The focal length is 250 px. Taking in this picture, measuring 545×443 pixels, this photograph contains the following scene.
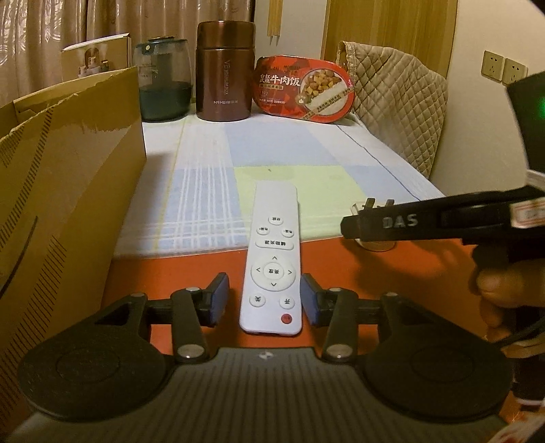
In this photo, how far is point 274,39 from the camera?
2.636 ft

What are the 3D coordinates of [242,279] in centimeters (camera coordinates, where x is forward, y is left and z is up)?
(18.1, 1.7, -4.6)

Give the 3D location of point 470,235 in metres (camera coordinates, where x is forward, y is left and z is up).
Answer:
(0.087, -0.093, -0.009)

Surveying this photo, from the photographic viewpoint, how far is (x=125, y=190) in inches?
8.85

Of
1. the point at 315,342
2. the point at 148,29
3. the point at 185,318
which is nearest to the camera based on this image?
the point at 185,318

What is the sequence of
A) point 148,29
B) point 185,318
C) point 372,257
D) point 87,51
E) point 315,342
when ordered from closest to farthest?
point 185,318, point 315,342, point 372,257, point 87,51, point 148,29

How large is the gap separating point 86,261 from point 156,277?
5.7cm

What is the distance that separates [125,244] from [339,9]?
65.4 centimetres

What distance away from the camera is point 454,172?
0.696 meters

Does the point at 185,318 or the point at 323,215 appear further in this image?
the point at 323,215

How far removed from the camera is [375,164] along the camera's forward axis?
0.355m

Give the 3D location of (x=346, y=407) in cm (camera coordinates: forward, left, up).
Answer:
(4.0, -1.7, -4.0)

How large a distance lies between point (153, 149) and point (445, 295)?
1.317 feet

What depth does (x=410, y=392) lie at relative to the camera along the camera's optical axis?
40mm

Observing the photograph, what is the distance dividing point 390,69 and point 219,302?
680 mm

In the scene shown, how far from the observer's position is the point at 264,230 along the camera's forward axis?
205 millimetres

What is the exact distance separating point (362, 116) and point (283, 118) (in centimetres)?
23.0

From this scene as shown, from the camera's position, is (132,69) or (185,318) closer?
(185,318)

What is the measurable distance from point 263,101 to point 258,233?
370mm

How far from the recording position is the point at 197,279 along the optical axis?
178mm

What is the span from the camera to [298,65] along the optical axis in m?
0.440

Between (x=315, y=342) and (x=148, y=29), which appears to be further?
(x=148, y=29)

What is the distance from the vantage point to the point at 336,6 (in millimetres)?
439
